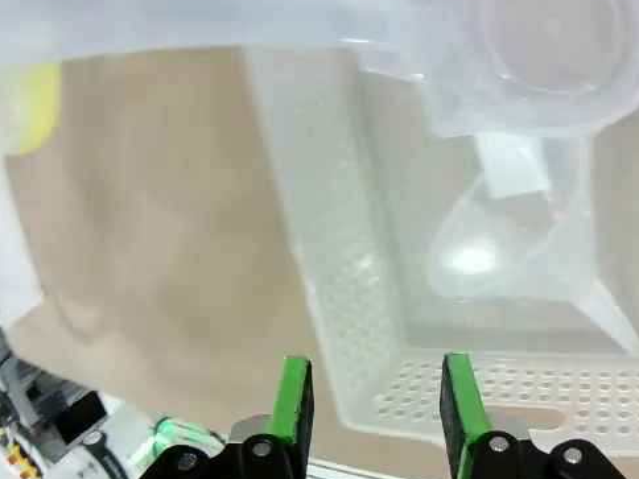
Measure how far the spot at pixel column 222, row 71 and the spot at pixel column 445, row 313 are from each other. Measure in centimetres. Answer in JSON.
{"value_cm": 23.4}

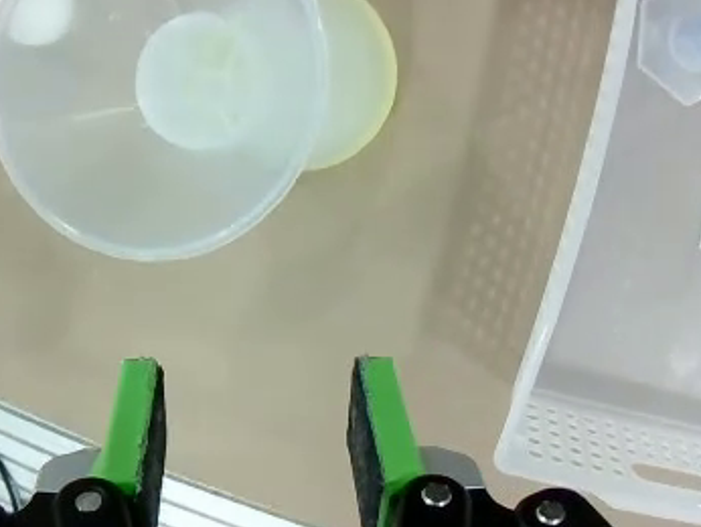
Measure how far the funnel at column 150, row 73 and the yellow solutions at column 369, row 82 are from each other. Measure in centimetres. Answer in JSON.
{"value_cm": 15.0}

